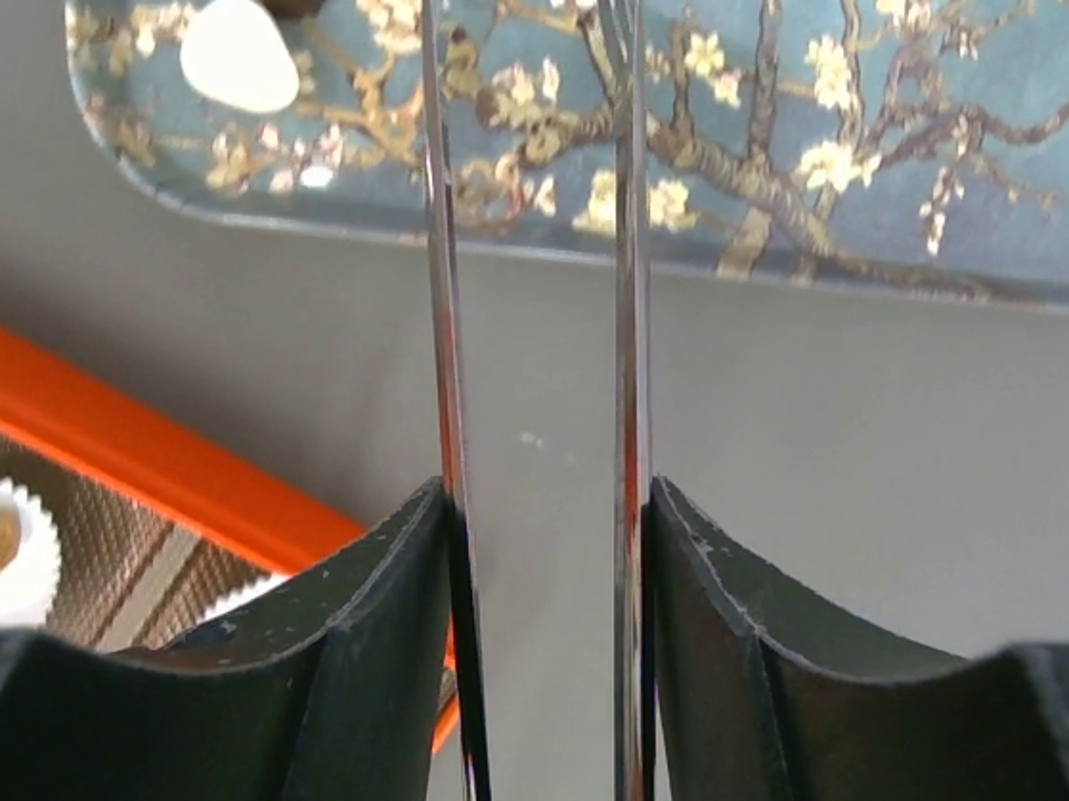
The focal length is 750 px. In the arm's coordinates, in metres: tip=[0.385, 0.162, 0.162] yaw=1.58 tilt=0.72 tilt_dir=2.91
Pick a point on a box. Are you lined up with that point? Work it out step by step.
Box: at (129, 442)
Spot straight below the gripper: (478, 377)
Error right in the picture: about -0.113 m
Error up in the picture: about -0.013 m
Picture right, in the arm's axes = (cos(yaw), sin(yaw)) = (cos(1.58), sin(1.58)) = (-0.009, 1.000)
Picture up, in the arm's axes = (-sin(yaw), cos(yaw)) = (-1.000, -0.009)
Move = error right * picture right + error up * picture up = -0.113 * (-0.009, 1.000) + (-0.013) * (-1.000, -0.009) = (0.014, -0.113) m
Goal = tip + move = (0.385, 0.162) + (0.014, -0.113) = (0.399, 0.049) m
Length of the move = sqrt(0.014^2 + (-0.113)^2) = 0.114 m
Lined up (within 0.02 m)? 0.114 >= 0.02, so no
